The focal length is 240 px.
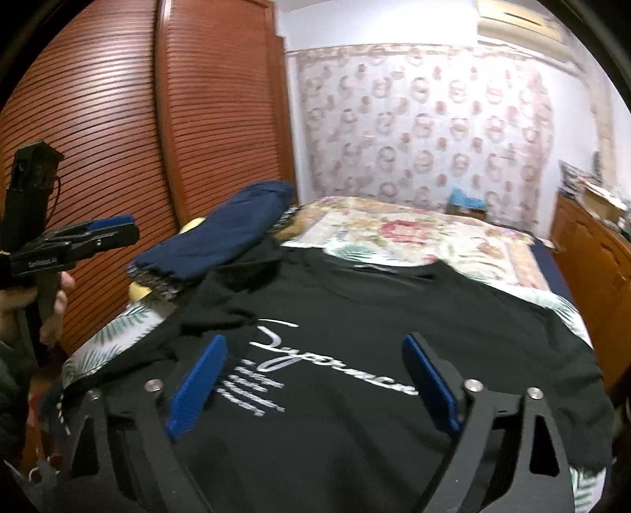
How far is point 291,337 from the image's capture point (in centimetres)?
29.7

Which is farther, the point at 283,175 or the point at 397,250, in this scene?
the point at 283,175

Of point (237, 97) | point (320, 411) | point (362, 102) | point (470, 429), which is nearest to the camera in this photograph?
point (470, 429)

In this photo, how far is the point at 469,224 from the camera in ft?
3.783

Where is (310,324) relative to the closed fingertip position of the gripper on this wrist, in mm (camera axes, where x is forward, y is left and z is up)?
(182, 1, -33)

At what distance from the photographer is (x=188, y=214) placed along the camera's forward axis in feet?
2.890

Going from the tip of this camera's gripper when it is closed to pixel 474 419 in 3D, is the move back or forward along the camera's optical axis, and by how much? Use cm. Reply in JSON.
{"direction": "back", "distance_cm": 8.0}

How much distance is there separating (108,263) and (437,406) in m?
0.917

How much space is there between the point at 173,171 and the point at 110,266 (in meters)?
0.424

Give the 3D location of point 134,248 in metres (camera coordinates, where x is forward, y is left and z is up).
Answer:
(0.718, 0.638, 0.082)

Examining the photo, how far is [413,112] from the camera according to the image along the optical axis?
59.67 inches

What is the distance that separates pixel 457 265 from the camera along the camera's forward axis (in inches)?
33.42

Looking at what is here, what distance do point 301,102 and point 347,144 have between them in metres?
0.611

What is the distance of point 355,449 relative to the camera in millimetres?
173

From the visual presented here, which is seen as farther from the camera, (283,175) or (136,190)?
(283,175)

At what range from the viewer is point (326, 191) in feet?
7.381

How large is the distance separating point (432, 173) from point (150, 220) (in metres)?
1.947

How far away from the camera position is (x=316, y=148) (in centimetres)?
206.3

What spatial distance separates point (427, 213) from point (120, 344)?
149.0 cm

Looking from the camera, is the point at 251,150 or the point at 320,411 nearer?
the point at 320,411

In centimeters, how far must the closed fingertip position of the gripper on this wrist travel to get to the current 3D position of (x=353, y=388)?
13.8

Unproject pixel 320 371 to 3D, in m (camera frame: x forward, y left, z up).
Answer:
(0.253, -0.011, -0.109)

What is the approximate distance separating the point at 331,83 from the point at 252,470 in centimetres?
236.4

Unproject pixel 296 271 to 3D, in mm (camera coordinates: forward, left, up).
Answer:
(400, 23, 0)

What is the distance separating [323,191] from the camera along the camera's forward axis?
2.273 metres

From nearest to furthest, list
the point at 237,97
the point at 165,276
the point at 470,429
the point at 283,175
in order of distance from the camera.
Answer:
the point at 470,429 → the point at 165,276 → the point at 237,97 → the point at 283,175

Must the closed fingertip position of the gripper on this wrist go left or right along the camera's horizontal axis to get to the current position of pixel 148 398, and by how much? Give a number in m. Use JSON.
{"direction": "left", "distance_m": 0.054}
